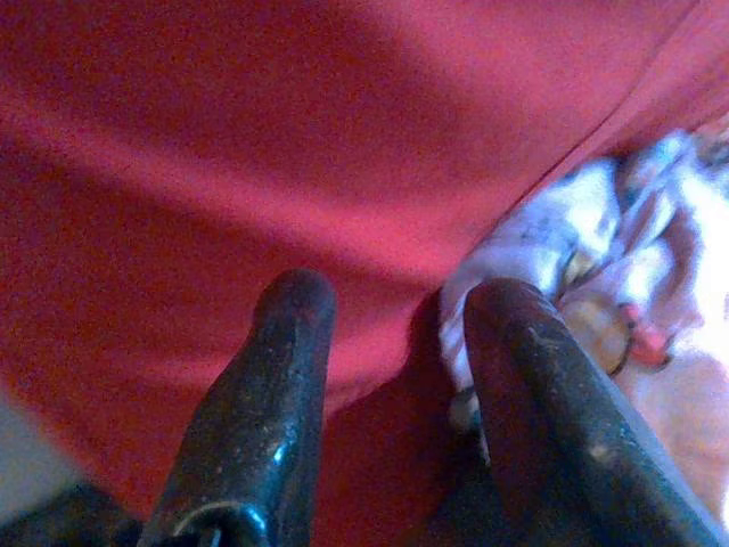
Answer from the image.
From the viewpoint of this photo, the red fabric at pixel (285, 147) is 112mm away.
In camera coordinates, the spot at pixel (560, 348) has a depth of 69mm.
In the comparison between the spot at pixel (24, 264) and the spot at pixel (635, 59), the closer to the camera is the spot at pixel (24, 264).
